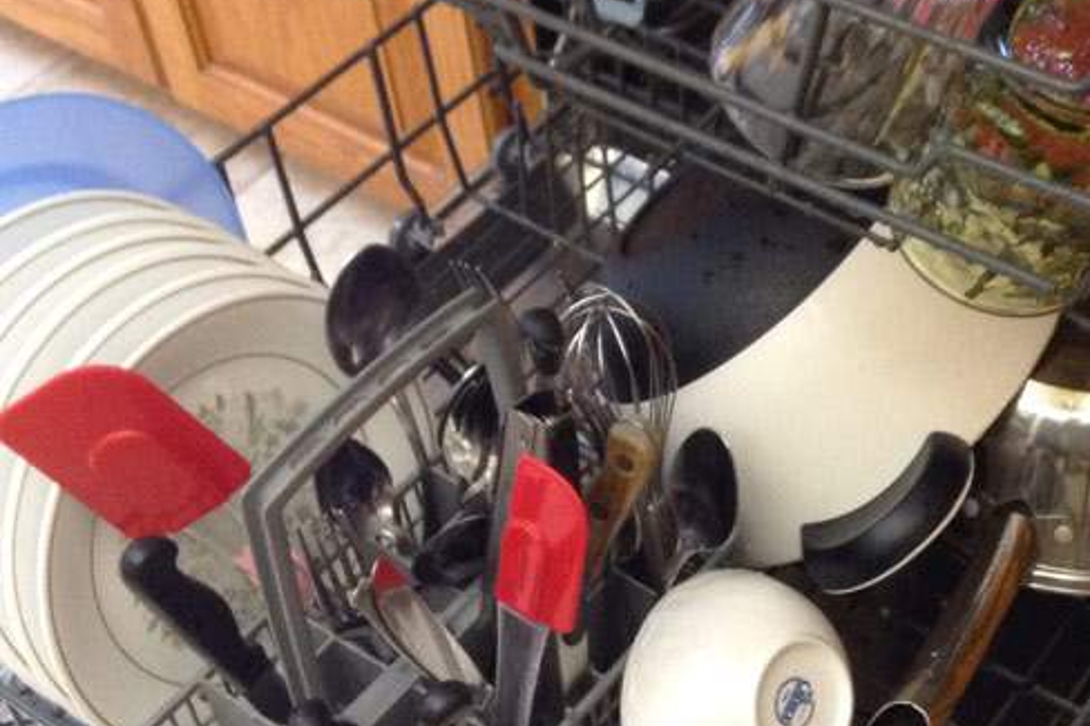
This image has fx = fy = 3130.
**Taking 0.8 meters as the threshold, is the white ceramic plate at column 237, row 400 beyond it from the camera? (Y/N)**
Y

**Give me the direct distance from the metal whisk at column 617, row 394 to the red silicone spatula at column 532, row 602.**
0.17 meters or so.

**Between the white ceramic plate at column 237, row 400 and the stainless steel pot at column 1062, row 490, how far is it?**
Estimated: 0.42 meters.

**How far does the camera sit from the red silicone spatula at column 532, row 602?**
Looks like 1.41 meters.

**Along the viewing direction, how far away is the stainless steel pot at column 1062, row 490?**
Around 1.58 meters.

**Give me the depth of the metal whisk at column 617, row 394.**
Depth: 1.55 meters.

